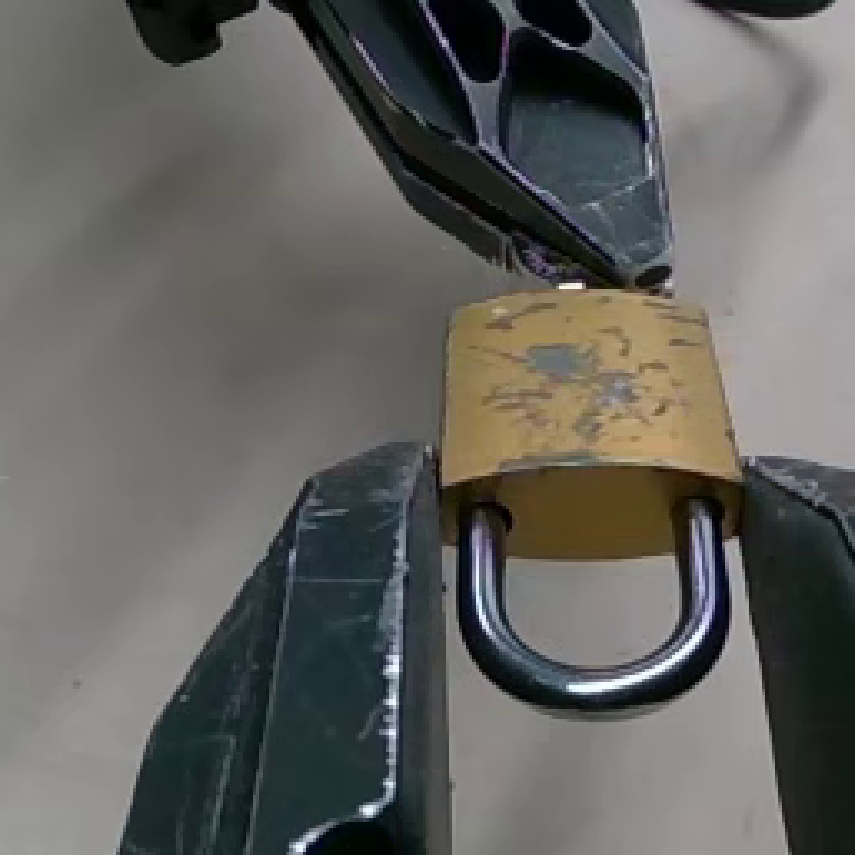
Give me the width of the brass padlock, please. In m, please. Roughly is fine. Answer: 0.02
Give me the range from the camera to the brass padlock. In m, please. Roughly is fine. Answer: 0.10
